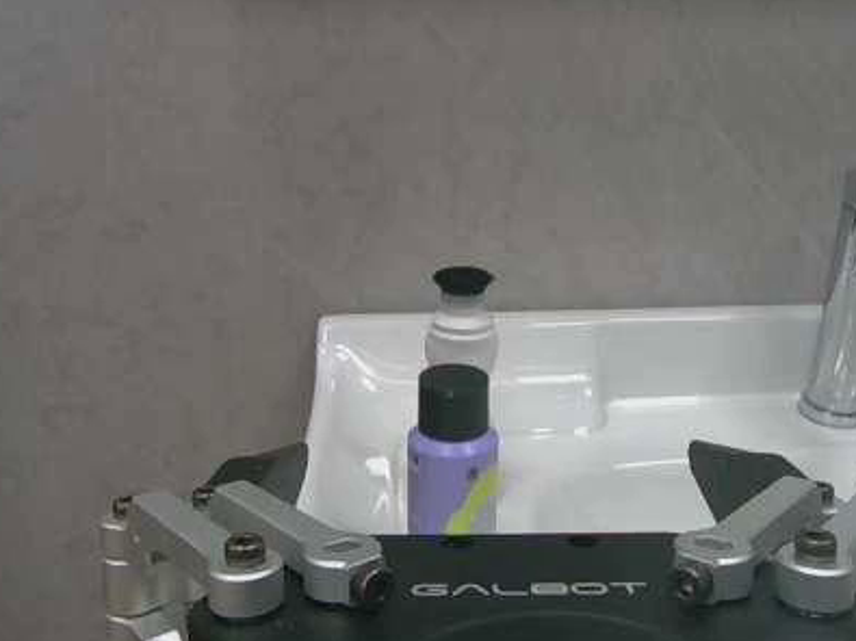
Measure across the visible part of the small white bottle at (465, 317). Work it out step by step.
Actual span ≈ 3.4 cm
Edge pixels: (435, 314), (493, 321)
Apparent span = √((493 − 435)² + (321 − 314)²) = 58 px
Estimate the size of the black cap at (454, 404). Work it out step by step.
Actual span ≈ 3.7 cm
Edge pixels: (454, 364), (454, 440)
Apparent span = 440 − 364 = 76 px
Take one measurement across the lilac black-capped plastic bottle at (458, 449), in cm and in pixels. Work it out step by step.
Actual span ≈ 4.3 cm
Edge pixels: (408, 449), (497, 449)
Apparent span = 497 − 408 = 89 px
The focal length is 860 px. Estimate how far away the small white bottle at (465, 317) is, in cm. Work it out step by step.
Depth = focal length × actual span / apparent span = 860 × 3.4 / 58 = 50.4 cm
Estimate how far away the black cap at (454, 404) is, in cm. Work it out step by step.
Depth = focal length × actual span / apparent span = 860 × 3.7 / 76 = 41.9 cm
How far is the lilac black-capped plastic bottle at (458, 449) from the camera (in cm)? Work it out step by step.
Depth = focal length × actual span / apparent span = 860 × 4.3 / 89 = 41.6 cm
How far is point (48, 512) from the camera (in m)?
0.698
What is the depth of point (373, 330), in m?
0.652
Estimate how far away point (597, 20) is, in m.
0.624
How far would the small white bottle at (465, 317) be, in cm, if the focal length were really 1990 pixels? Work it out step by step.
Depth = focal length × actual span / apparent span = 1990 × 3.4 / 58 = 116.7 cm
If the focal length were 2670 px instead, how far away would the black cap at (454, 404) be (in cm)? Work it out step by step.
Depth = focal length × actual span / apparent span = 2670 × 3.7 / 76 = 130.0 cm
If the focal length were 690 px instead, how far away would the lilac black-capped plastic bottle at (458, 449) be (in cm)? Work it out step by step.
Depth = focal length × actual span / apparent span = 690 × 4.3 / 89 = 33.3 cm
